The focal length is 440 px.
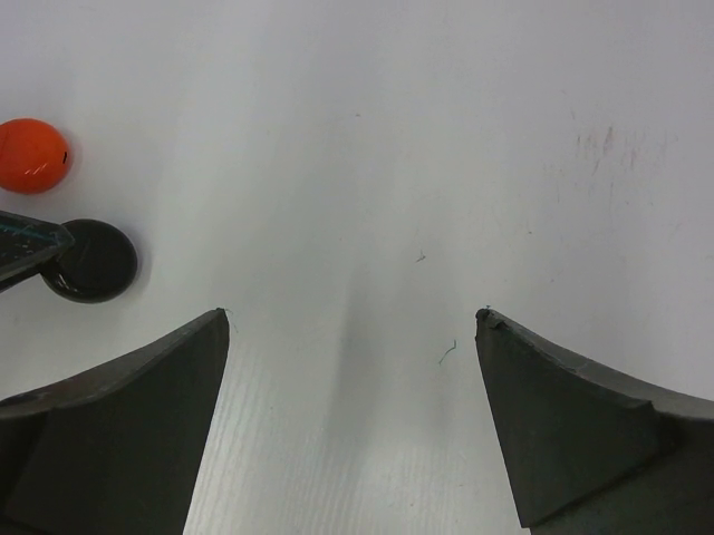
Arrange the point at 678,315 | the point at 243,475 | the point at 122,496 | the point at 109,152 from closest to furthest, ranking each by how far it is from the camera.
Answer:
the point at 122,496 < the point at 243,475 < the point at 678,315 < the point at 109,152

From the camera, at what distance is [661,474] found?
6.1cm

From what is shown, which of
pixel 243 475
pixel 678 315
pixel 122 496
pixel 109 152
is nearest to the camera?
pixel 122 496

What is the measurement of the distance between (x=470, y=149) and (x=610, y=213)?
3.86 inches

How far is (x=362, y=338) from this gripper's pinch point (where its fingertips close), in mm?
109

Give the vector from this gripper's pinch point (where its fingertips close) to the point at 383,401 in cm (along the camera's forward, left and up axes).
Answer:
(9.7, -1.7, -5.9)

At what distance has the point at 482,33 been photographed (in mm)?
310

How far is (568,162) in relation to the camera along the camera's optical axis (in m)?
0.285

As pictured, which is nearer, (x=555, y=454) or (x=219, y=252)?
(x=555, y=454)

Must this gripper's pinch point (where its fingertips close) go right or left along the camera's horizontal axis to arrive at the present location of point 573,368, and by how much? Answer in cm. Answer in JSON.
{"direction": "right", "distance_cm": 4.8}

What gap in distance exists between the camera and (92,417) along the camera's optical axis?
0.237ft

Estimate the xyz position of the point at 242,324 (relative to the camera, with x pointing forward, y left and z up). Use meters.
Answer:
(0.258, 0.068, -0.033)

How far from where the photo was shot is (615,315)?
0.259 m

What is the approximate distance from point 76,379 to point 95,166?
244 mm

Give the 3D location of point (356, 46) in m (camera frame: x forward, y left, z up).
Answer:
(0.307, 0.000, 0.158)

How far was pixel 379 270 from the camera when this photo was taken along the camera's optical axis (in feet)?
0.873

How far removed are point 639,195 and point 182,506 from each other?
0.303 metres

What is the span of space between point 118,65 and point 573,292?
0.341 metres

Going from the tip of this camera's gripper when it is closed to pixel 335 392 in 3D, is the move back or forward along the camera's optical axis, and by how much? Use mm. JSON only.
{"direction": "forward", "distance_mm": 99}

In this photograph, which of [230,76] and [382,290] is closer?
[382,290]

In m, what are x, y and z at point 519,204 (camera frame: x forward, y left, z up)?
(0.277, -0.104, 0.041)

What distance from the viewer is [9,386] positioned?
0.248 metres

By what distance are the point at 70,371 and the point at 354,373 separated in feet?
0.540

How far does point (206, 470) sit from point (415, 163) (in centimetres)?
22.2

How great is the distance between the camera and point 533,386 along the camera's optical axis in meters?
0.102

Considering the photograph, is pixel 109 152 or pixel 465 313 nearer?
pixel 465 313

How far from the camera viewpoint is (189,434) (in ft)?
0.373
